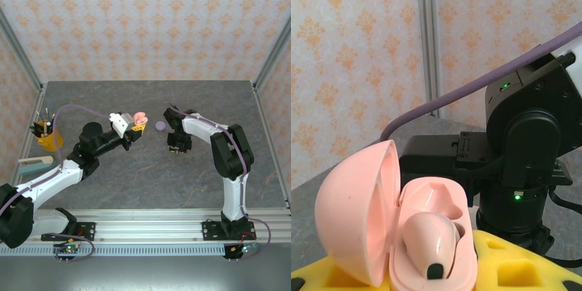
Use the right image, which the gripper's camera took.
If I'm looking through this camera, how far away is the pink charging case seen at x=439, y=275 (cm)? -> Looks like 5.8cm.
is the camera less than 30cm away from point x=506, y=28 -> no
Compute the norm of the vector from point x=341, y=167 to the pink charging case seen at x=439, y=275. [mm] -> It comes to 34mm.
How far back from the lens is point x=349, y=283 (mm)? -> Approximately 65mm.
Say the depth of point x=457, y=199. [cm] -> It's 8.5cm away.
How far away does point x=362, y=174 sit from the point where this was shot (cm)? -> 6.4cm or so.
